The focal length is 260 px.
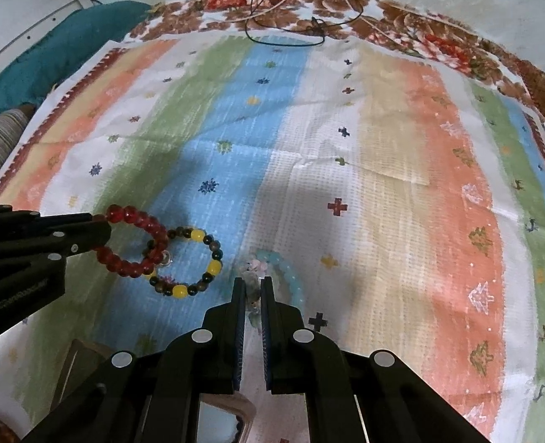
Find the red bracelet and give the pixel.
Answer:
[133, 241]

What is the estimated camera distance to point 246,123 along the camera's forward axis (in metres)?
0.326

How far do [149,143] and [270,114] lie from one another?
0.572 ft

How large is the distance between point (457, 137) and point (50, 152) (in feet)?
2.335

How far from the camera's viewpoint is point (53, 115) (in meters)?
0.409

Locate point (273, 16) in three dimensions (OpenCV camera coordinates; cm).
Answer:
(1.2, -56.4, 54.8)

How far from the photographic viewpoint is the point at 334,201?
0.849 feet

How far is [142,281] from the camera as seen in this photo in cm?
22.4

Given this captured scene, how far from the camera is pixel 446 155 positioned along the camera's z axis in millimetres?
296

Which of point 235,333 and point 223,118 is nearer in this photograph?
point 235,333

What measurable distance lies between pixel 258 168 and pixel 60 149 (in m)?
0.375

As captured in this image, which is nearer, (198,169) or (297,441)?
(297,441)

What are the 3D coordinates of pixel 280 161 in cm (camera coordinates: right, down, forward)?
(1.0, -6.8, 29.0)

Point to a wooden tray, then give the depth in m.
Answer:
(228,421), 0.159 m

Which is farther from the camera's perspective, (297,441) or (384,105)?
(384,105)

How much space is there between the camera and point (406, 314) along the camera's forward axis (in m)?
0.202

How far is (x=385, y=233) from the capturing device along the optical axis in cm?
24.1

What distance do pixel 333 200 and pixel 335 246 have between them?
0.165 ft

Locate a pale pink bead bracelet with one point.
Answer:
[255, 272]

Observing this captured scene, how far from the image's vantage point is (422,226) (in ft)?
0.799
